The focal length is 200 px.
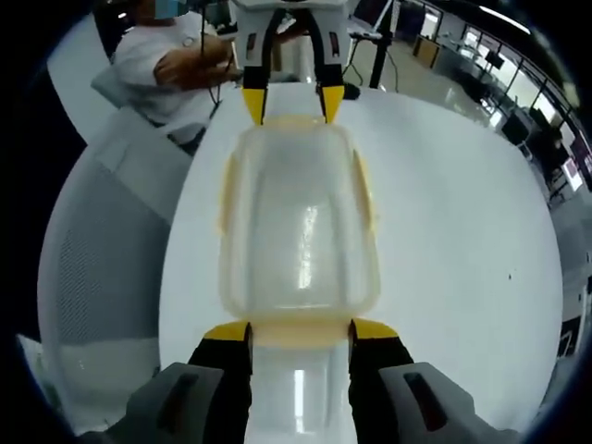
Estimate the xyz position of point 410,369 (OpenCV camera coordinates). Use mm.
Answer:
(45, 57, 54)

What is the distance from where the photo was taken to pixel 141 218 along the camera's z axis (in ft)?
0.715

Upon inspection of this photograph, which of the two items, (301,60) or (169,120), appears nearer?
(169,120)

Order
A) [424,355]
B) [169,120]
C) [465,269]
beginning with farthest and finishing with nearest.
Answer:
[169,120]
[465,269]
[424,355]

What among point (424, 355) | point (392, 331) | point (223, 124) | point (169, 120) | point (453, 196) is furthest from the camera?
point (169, 120)

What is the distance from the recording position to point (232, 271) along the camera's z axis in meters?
0.191

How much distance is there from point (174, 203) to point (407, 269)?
1.182ft

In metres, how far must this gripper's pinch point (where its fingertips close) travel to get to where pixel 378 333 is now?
0.050

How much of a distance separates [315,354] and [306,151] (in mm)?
244

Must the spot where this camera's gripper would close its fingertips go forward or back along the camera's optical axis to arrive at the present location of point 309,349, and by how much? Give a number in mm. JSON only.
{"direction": "forward", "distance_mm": 60}

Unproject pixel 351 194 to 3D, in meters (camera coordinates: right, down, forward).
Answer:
(0.062, -0.039, 0.221)

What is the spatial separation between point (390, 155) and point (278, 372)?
0.355 meters

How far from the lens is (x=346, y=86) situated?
1.132 feet

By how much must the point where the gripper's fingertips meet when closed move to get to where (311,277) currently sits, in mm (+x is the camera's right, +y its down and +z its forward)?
(1, -7, 62)

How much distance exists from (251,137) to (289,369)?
0.963ft

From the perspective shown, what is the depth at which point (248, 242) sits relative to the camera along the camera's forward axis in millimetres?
200

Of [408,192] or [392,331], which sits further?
[408,192]

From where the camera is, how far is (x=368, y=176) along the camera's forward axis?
0.894ft

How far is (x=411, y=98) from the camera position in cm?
38.7

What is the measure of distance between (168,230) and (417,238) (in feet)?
1.220

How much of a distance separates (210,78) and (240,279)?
0.732 meters

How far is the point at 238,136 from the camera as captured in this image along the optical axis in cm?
31.2

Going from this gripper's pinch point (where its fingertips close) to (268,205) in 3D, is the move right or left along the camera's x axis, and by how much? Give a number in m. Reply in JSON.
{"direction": "left", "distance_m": 0.044}

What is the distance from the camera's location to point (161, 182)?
252 mm

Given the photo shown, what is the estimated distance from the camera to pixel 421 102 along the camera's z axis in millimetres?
384

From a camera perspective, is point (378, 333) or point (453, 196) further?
point (453, 196)

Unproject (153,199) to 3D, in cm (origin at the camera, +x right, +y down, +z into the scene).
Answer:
(-22.4, -4.4, 23.9)
